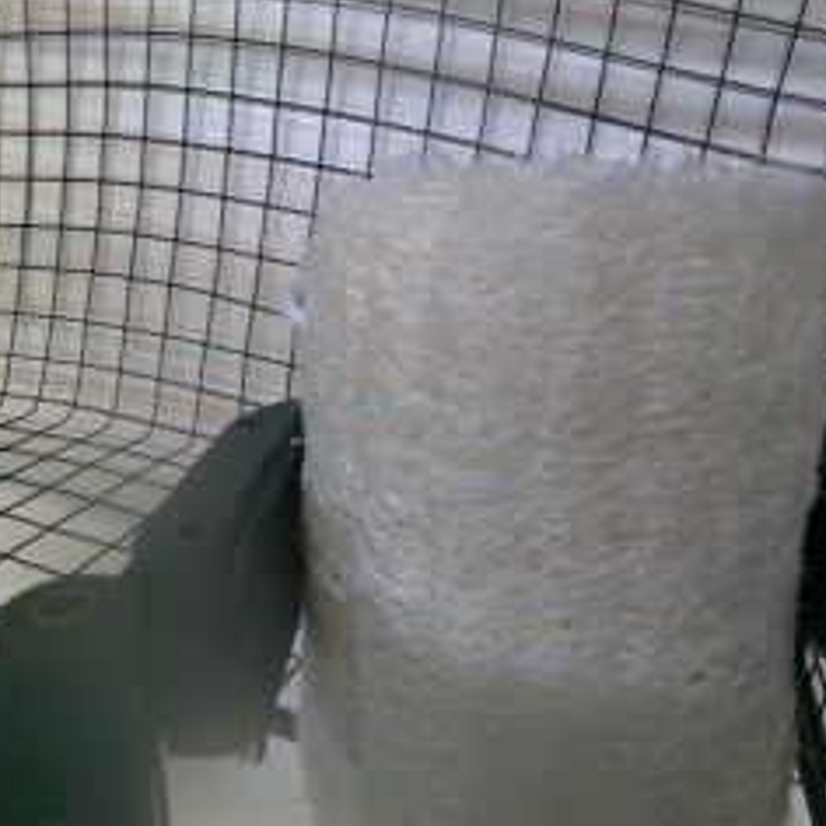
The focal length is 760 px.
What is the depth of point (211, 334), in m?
0.20
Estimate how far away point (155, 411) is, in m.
0.21
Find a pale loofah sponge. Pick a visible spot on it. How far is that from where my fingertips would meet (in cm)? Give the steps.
Where the fingertips would meet: at (531, 449), depth: about 11.2 cm
Pale loofah sponge: at (568, 334), depth: about 6.5 cm
Forward = object depth - fingertip depth = 6.5 - 11.2 = -4.7 cm
Right of the fingertips: about -0.1 cm
Down from the fingertips: about -1.3 cm
Total distance = sqrt(forward^2 + right^2 + down^2) = sqrt((-4.7)^2 + (-0.1)^2 + (-1.3)^2) = 4.9 cm
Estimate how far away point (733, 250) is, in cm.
6.4
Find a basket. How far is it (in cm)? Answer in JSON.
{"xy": [36, 159], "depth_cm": 21.0}
